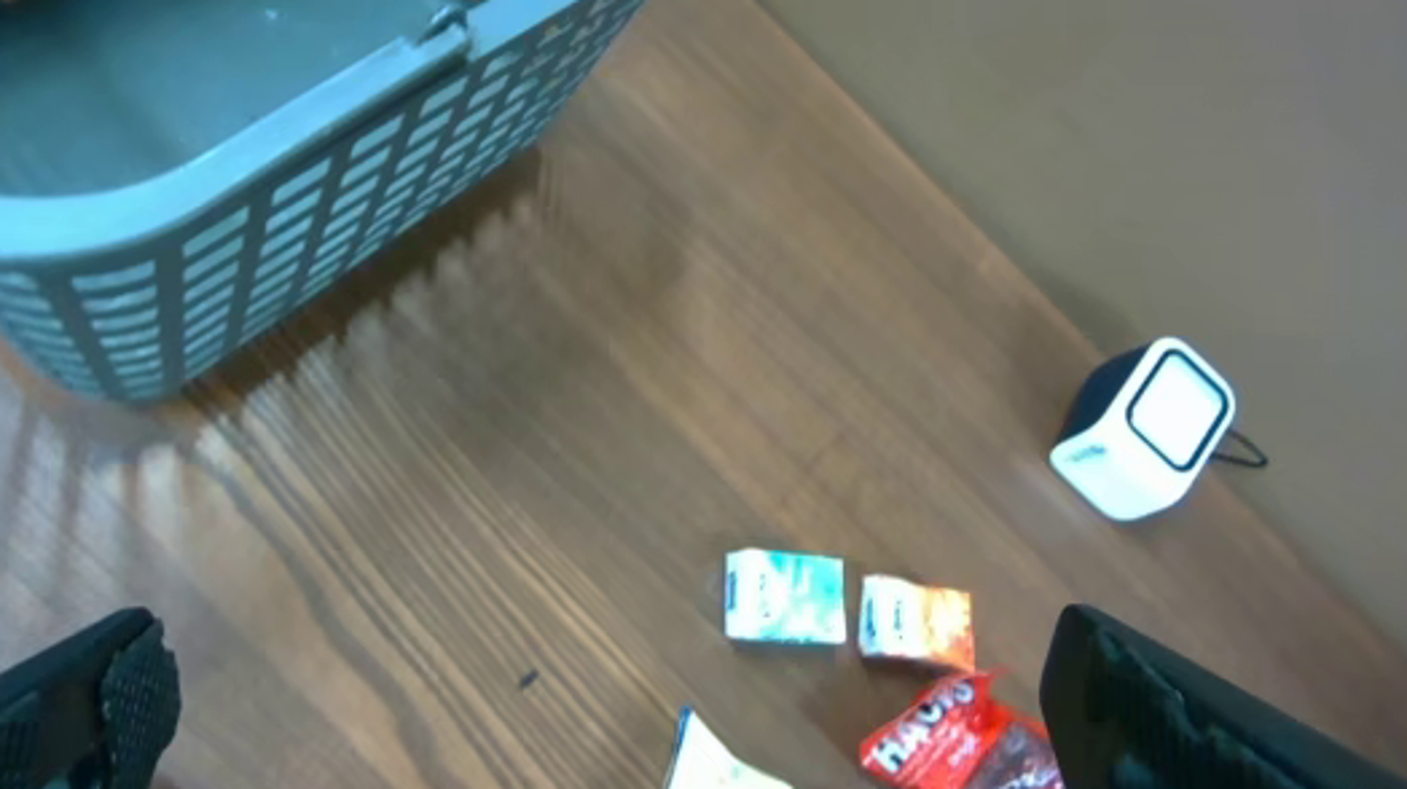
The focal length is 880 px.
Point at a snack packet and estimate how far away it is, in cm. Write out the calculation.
Position in the image: (916, 618)
Edge pixels: (913, 657), (924, 586)
Size in pixels = √((924 - 913)² + (657 - 586)²) = 72 px
Actual size ≈ 4.6 cm
Distance from the camera = focal length × actual size / size in pixels = 880 × 4.6 / 72 = 56.2 cm
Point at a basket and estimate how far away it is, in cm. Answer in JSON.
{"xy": [140, 79], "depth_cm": 50.2}
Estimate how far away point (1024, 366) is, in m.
0.737
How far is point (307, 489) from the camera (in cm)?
47.9
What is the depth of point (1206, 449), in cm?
67.0
